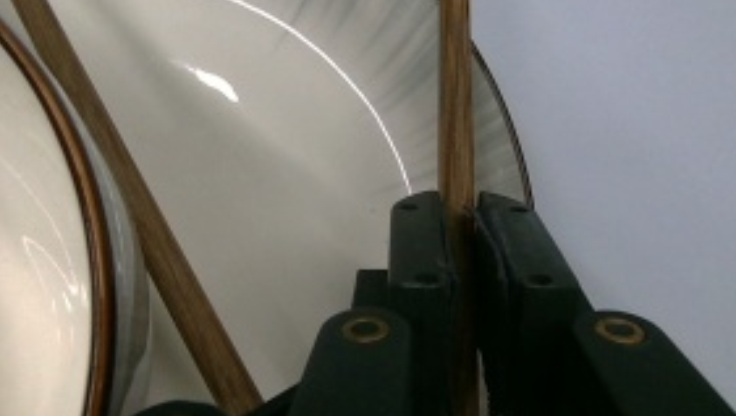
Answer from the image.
Check whether the white ceramic plate seen at (297, 74) lies at a greater depth than the spot at pixel (61, 333). Return JSON. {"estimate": true}
Camera-to-spot at pixel (331, 336) range in centimetres? Return JSON. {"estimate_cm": 7.0}
Give me the depth of the spot at pixel (273, 239). [centimetres] Return JSON. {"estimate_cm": 12.7}
What's the distance to the spot at pixel (271, 299) from the camera position in centimetres? Return JSON. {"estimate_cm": 12.4}
Compute the depth of the spot at pixel (443, 252) in camera coordinates. [centimetres] Return JSON. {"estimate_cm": 8.4}
What distance separates the spot at pixel (718, 281) from the camera in centimetres? Return JSON. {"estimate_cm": 14.6}
What is the distance between the camera and the spot at pixel (352, 30) in centimetres? Return JSON. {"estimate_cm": 13.3}
